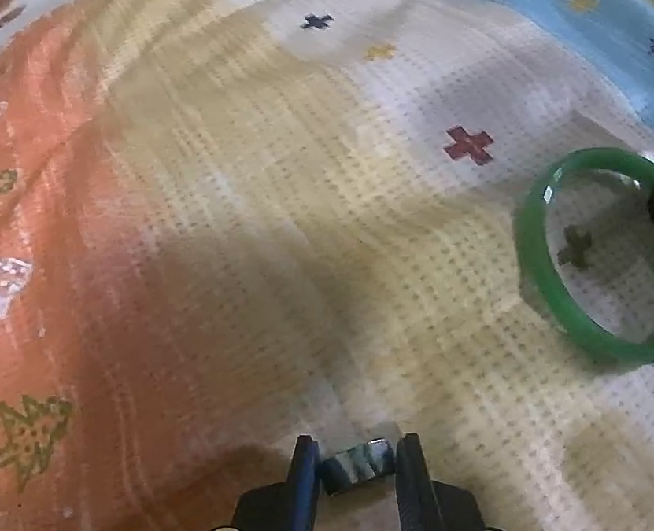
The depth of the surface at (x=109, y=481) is 0.118 m.
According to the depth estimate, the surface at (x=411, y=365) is 0.128 m from the camera.
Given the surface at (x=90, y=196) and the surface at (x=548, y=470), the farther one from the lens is the surface at (x=90, y=196).
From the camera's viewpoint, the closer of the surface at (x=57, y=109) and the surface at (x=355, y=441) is the surface at (x=355, y=441).
